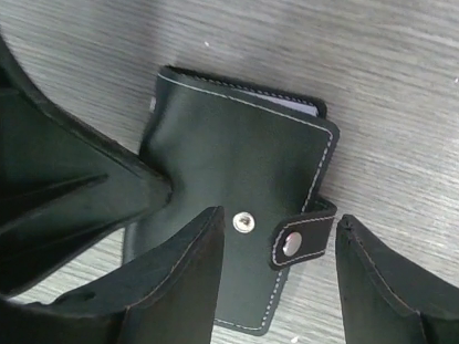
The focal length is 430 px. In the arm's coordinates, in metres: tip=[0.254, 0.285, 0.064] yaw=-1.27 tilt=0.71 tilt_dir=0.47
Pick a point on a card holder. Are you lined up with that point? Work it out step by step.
Card holder: pixel (243, 147)
Going straight down, the gripper lands at: (289, 201)
Gap right in the image ≈ -0.018 m
Gap up in the image ≈ 0.022 m
Image right, in the arm's axes = (cos(yaw), sin(yaw)) = (cos(-1.27), sin(-1.27)) = (0.296, -0.955)
Image up, in the arm's axes = (-sin(yaw), cos(yaw)) = (0.955, 0.296)
Move = gap right × image right + gap up × image up = -0.018 × (0.296, -0.955) + 0.022 × (0.955, 0.296) = (0.016, 0.024) m
New position = tip + move = (0.254, 0.285) + (0.016, 0.024) = (0.270, 0.309) m
Length of the move = √(0.016² + 0.024²) = 0.029 m
Lined up (within 0.02 m)? 0.029 ≥ 0.02, so no
